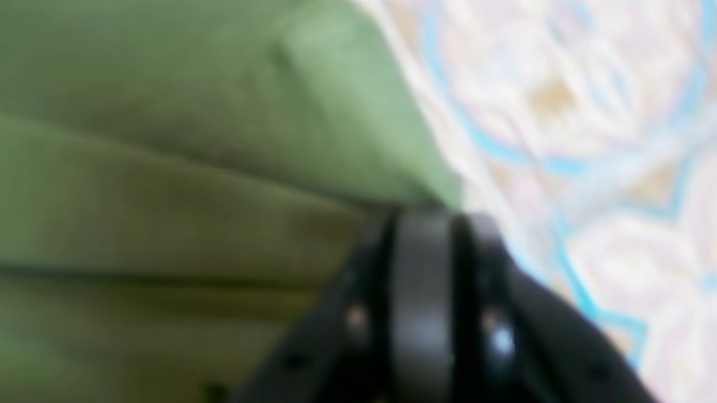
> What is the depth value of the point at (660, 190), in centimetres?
19.9 cm
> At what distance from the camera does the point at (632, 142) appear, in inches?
7.9 in
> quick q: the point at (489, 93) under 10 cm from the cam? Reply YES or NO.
NO
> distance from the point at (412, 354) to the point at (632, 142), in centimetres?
13.8 cm
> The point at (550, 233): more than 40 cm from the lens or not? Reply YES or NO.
NO
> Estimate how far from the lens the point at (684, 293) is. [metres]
0.194 m
